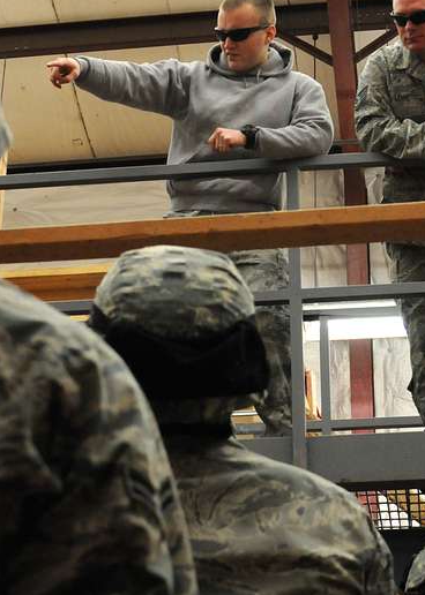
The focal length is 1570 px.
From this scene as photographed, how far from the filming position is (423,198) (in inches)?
255

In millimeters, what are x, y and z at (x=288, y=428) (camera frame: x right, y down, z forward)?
(296, 512, 6114)

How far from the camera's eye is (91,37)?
14.3 meters

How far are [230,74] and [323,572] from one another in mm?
4245

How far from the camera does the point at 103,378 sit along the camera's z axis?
5.85 ft

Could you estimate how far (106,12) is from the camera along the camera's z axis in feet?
46.4

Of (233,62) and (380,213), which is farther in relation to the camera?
(233,62)

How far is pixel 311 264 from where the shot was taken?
52.3 ft

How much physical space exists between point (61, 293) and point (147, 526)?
626 centimetres

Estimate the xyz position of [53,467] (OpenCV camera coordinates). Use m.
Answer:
(-0.18, 0.19, 1.74)

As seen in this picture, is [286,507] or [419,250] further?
[419,250]

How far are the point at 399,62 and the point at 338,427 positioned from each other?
174 cm

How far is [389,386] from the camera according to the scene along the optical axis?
16002 millimetres

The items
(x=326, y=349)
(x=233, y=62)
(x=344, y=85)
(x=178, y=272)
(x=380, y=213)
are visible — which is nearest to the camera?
(x=178, y=272)

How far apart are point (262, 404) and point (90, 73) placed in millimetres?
1629

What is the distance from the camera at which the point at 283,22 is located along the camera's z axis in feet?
45.7

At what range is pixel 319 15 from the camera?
1389 cm

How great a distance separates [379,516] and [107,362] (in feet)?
18.2

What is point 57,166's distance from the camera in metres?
15.7

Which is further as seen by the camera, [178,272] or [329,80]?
[329,80]

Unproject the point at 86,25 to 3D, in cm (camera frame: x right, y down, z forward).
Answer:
(-114, -244, 1427)

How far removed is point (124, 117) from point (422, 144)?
9173mm

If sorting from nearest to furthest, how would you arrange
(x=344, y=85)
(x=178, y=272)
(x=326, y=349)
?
(x=178, y=272), (x=326, y=349), (x=344, y=85)
